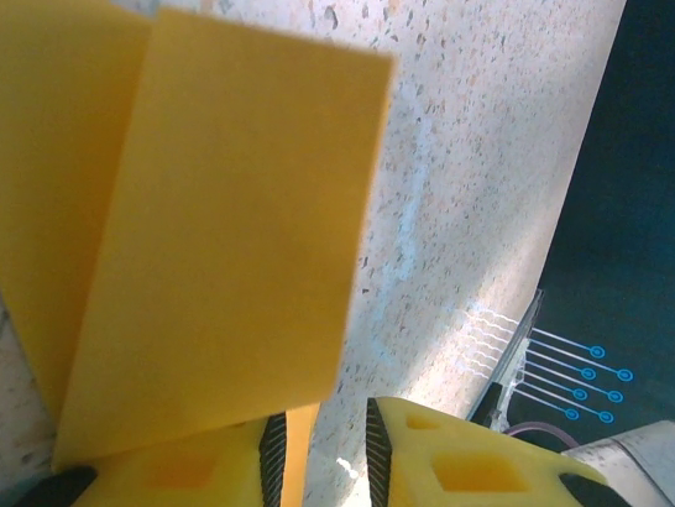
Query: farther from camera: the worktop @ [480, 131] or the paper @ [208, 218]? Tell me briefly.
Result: The more distant is the worktop.
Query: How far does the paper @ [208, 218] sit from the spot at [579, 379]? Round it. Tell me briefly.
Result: Just about 29 in.
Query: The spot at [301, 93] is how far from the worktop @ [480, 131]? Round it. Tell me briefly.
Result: I get 5 in.
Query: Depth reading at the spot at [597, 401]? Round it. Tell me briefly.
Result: It's roughly 27 in from the lens.
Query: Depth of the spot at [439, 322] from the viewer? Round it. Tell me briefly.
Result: 9 in, roughly.
